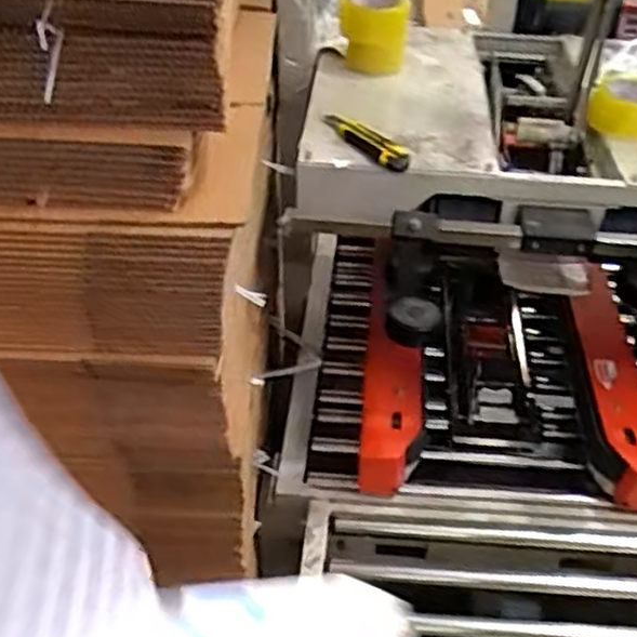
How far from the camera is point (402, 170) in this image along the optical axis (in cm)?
109.0

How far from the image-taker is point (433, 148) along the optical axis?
1170mm

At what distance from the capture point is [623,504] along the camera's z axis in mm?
1256

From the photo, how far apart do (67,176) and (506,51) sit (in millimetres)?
1092

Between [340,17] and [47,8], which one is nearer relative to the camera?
[47,8]

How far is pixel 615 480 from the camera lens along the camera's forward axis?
1.26 meters

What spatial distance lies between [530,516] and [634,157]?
609 millimetres

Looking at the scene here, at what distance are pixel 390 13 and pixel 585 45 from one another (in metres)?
0.51

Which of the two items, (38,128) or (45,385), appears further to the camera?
(45,385)

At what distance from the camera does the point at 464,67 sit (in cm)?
143.6

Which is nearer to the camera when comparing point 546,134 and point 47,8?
point 47,8

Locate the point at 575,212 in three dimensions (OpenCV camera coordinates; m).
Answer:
(0.368, -0.151, 1.101)

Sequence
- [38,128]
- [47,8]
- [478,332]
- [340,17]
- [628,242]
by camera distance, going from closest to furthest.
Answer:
[47,8] < [38,128] < [628,242] < [340,17] < [478,332]

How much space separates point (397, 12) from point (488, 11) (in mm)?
1512

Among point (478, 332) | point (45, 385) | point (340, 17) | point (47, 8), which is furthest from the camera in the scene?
point (478, 332)

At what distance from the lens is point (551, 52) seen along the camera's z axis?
1551mm

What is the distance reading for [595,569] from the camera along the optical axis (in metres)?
1.21

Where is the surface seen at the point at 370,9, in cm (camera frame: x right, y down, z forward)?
(9.1, -53.3, 136.9)

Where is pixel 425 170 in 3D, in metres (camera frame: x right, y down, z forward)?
(0.154, -0.211, 1.115)

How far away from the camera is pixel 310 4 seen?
1454 millimetres

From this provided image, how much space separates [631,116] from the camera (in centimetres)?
125.0

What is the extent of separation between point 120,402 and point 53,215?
0.22 metres

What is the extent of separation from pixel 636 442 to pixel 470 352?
42.7cm
